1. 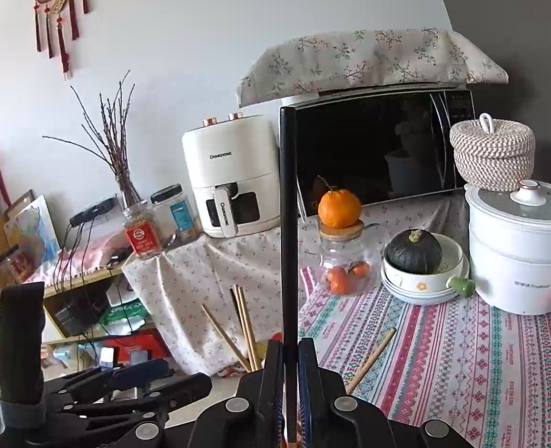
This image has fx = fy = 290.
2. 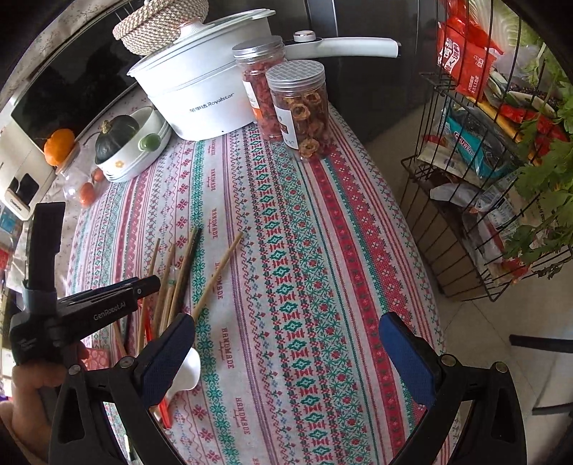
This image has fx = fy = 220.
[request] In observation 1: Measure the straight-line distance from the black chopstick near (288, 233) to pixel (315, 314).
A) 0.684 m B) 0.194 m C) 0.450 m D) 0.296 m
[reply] C) 0.450 m
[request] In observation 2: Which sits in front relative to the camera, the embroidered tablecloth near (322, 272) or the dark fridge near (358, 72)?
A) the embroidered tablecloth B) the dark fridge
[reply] A) the embroidered tablecloth
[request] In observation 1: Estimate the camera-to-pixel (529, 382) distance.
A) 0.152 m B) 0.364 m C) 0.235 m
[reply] C) 0.235 m
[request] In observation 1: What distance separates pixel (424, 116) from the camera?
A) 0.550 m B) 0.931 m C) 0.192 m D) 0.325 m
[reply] A) 0.550 m
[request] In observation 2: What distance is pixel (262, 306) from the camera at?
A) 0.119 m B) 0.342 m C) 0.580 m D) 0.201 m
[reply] D) 0.201 m
